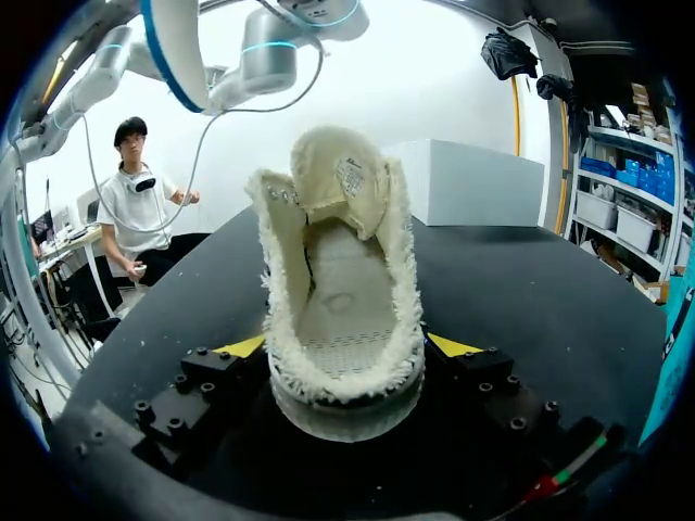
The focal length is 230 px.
The camera sees the tongue at column 346, row 174 at a depth of 0.169 metres.
In camera coordinates, the spot at column 258, row 197 has a depth of 0.121 metres.
The estimated depth of the spot at column 378, row 338 from the camera is 0.121 metres.
From the lens, the spot at column 209, row 189 is about 1.307 metres away.
